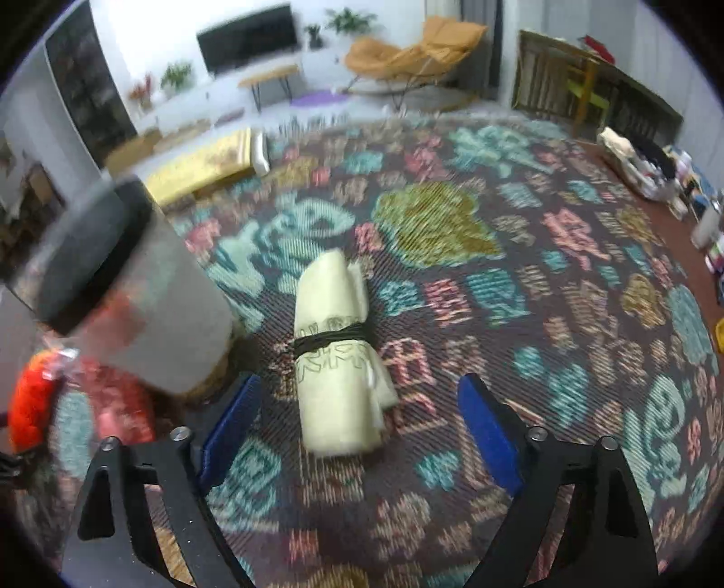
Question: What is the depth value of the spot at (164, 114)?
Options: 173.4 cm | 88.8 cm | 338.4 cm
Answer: 173.4 cm

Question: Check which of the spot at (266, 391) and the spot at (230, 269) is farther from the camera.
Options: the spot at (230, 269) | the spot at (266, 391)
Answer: the spot at (230, 269)

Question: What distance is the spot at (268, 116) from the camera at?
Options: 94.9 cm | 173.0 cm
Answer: 173.0 cm

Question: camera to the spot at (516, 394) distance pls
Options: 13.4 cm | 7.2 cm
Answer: 13.4 cm

